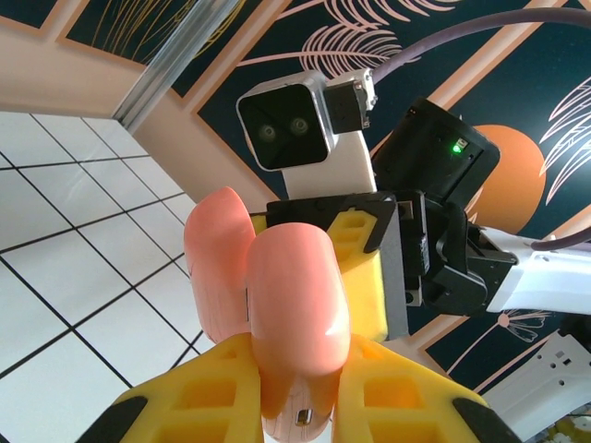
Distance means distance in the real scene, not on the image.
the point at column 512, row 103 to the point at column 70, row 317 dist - 29.4 inches
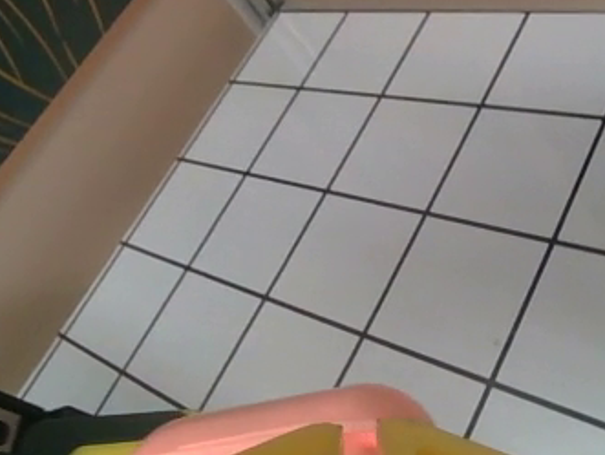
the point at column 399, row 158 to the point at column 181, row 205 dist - 8.9 inches
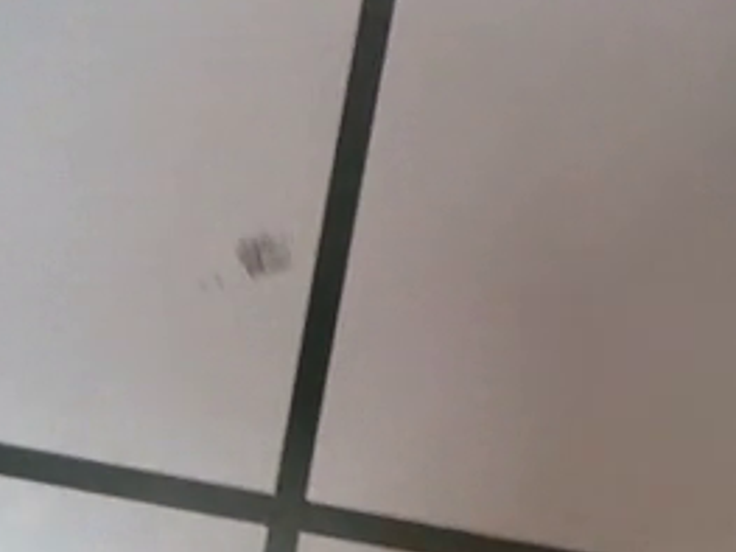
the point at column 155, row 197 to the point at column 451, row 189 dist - 1.4 inches
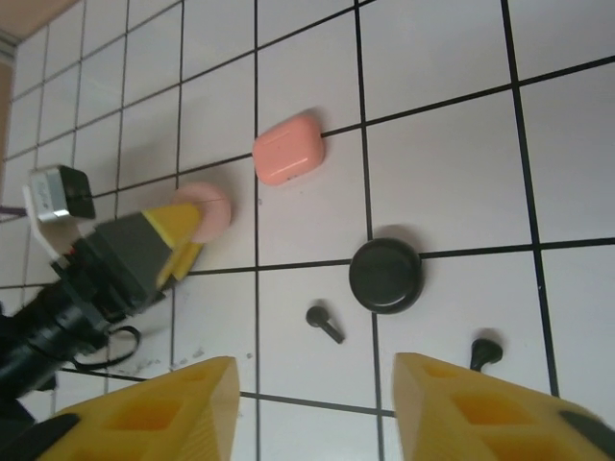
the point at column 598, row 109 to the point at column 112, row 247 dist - 12.1 inches
